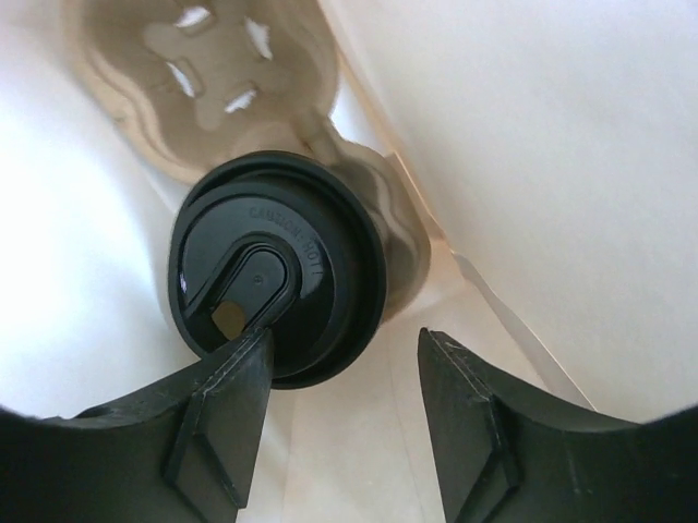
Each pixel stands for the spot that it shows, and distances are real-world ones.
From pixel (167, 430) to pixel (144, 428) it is 0.3 inches.
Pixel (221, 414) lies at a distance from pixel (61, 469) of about 1.7 inches.
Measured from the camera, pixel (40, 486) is 1.6 inches away.
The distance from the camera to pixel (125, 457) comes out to 2.1 inches.
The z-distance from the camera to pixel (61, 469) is 1.7 inches.
